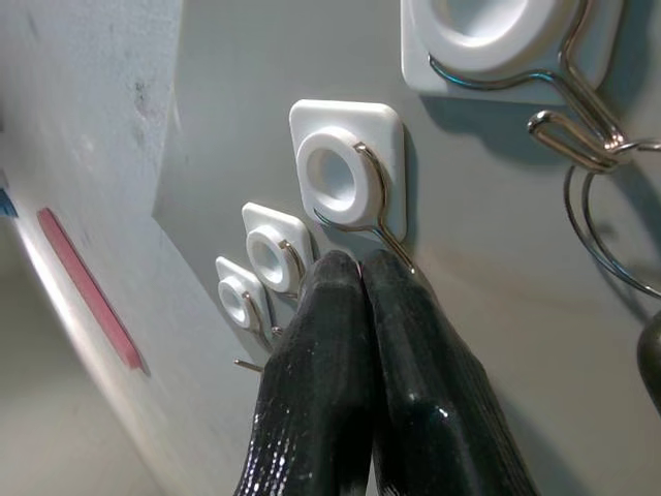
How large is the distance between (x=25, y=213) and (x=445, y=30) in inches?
36.99

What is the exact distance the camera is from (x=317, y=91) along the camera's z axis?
12.4cm

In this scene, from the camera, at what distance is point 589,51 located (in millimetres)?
69

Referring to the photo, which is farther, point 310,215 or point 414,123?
point 310,215

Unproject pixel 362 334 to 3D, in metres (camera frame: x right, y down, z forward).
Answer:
(0.005, 0.015, 0.067)

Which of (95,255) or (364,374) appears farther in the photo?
(95,255)

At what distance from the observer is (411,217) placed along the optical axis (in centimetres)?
11.8

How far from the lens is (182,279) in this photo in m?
0.302

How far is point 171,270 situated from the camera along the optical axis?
1.013ft

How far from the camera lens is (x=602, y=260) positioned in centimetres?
8.4

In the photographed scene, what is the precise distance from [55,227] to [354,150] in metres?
0.650

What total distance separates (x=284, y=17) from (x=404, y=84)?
1.82 inches

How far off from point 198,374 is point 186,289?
0.419ft

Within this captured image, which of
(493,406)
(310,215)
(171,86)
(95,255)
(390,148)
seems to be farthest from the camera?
(95,255)

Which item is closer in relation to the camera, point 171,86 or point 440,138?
point 440,138

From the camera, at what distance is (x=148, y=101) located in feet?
0.729

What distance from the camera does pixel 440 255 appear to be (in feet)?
0.374

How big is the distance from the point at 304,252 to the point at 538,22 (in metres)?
0.111

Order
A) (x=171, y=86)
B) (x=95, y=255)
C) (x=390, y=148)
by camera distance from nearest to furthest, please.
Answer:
(x=390, y=148)
(x=171, y=86)
(x=95, y=255)

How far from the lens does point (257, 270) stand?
0.612 feet

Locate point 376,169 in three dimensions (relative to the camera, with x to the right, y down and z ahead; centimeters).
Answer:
(1.2, -1.9, 11.3)

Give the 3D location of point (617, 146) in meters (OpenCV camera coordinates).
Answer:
(0.048, -0.016, 0.071)

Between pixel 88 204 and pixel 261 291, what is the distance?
303mm
